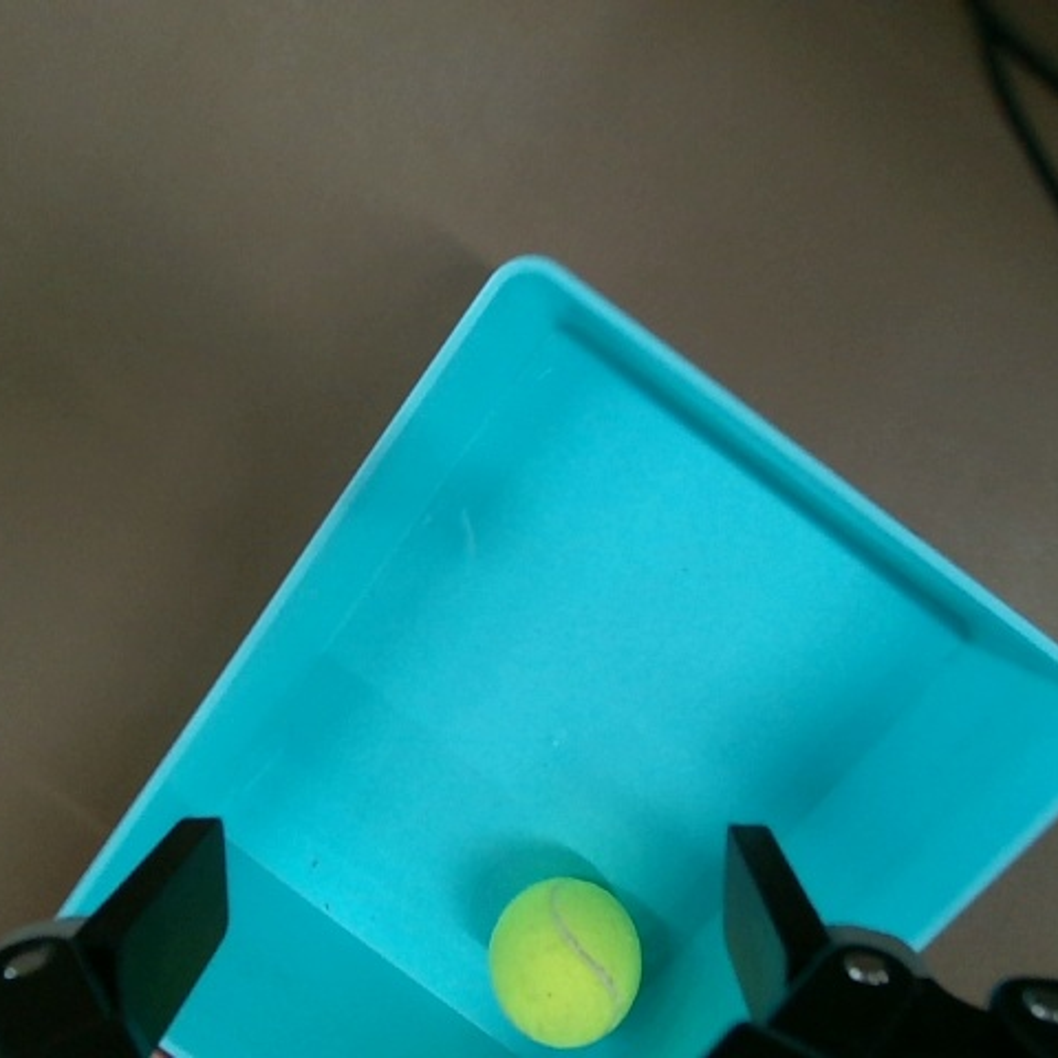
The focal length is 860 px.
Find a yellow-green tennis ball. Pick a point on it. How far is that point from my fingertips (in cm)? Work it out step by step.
Where the fingertips would meet: pixel (482, 842), depth ≈ 16.4 cm
Yellow-green tennis ball: pixel (565, 946), depth ≈ 34.1 cm
Forward = object depth - fingertip depth = 34.1 - 16.4 = 17.7 cm
Right of the fingertips ≈ 2.2 cm
Down from the fingertips ≈ 10.7 cm
Distance = √(forward² + right² + down²) = √(17.7² + 2.2² + 10.7²) = 20.8 cm
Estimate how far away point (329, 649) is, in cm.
38.4
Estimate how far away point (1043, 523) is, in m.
0.330
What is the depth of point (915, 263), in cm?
31.8
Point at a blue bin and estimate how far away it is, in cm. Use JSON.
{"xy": [589, 629], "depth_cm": 36.6}
